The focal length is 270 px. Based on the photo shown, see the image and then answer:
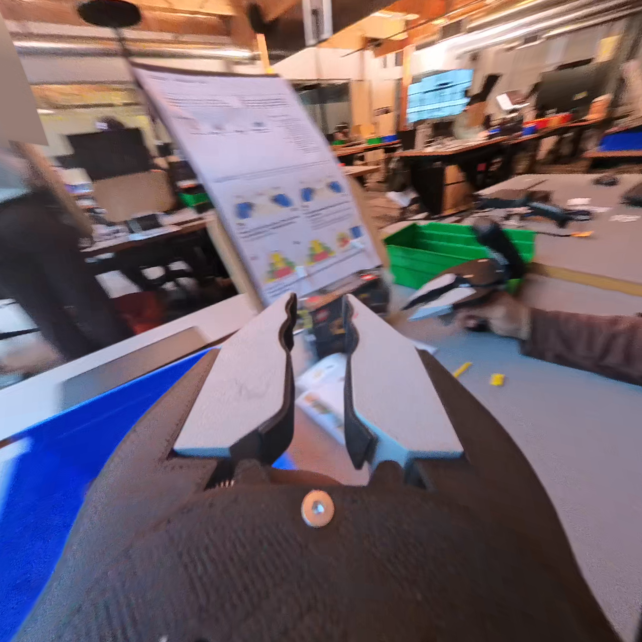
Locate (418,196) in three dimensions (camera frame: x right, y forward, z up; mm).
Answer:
(1200, 3317, 1534)

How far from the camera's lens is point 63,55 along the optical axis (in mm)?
4001

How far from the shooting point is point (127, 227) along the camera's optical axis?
1481 mm

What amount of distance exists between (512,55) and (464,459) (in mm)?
7811

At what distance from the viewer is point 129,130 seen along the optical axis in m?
1.190

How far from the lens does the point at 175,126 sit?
16.11 inches

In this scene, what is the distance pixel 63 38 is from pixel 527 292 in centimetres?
665.2

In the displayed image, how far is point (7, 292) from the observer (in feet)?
3.408

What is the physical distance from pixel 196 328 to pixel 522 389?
2.023ft

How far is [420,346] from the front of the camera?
0.477 meters

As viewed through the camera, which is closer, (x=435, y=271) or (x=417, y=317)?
(x=417, y=317)

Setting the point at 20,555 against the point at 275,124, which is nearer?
the point at 20,555

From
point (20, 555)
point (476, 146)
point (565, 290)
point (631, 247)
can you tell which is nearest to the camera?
point (20, 555)

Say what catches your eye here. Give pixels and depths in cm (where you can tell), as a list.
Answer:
- blue bin (52, 486): 27.7 cm
- green bin (448, 250)
- booklet (319, 389): 36.8 cm

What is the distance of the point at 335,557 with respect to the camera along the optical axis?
0.144ft

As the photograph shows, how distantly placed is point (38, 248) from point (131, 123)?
501.3 centimetres

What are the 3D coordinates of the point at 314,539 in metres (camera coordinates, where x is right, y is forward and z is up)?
(-0.001, 0.046, -0.037)

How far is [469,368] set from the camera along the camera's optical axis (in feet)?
1.393
